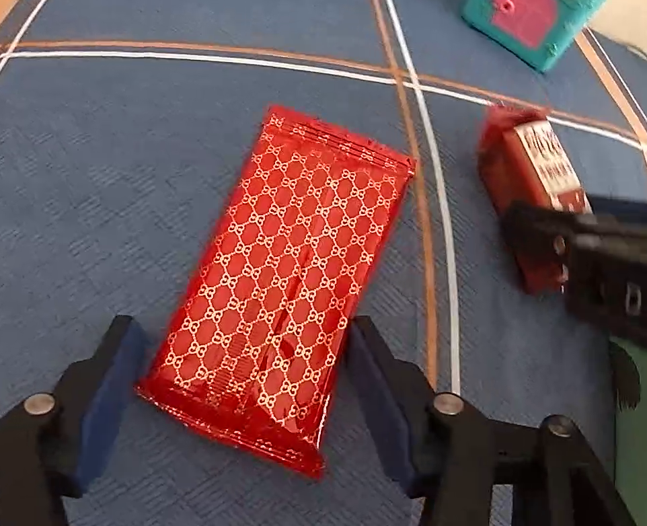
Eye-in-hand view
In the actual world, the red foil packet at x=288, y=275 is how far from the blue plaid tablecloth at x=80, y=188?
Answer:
about 3.2in
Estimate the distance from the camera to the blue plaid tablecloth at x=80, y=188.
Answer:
about 5.0in
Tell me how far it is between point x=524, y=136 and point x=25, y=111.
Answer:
about 8.2in
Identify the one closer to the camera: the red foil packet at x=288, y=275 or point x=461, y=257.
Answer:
the red foil packet at x=288, y=275
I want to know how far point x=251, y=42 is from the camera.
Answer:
about 6.7in
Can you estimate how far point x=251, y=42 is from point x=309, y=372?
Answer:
about 5.8in
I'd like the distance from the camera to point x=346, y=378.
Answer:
about 5.1in
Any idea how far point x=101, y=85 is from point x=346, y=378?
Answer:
about 5.9in
